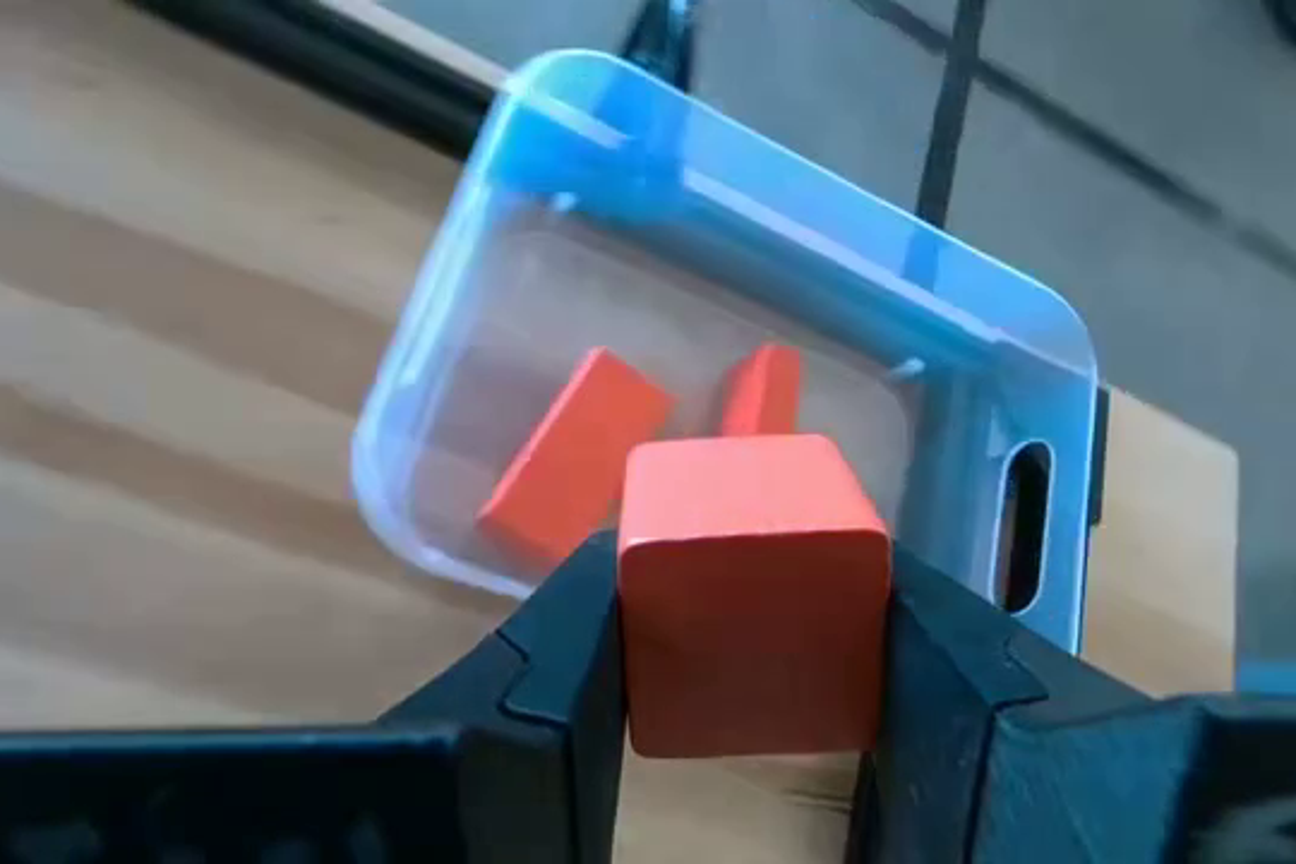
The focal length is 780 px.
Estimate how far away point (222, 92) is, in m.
0.250
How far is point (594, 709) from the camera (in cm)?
7.4
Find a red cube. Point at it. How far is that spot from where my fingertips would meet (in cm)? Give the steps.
Where the fingertips would meet: pixel (736, 567), depth ≈ 10.9 cm
Red cube: pixel (747, 541), depth ≈ 8.4 cm
Forward = object depth - fingertip depth = 8.4 - 10.9 = -2.5 cm
Right of the fingertips ≈ -0.1 cm
Down from the fingertips ≈ -0.7 cm
Total distance = √(forward² + right² + down²) = √((-2.5)² + (-0.1)² + (-0.7)²) = 2.6 cm
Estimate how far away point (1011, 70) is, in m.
1.778
